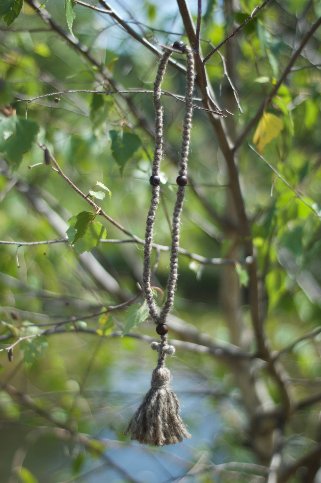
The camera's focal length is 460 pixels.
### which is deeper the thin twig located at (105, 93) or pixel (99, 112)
Pixel (99, 112) is further.

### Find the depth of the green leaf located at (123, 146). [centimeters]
Close to 57.6 centimetres.

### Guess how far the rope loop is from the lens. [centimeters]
It's about 44.5 centimetres away.

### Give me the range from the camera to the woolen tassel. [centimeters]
Roughly 43.2 centimetres from the viewpoint.

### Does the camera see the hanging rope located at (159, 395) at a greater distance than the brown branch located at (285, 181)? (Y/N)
N.

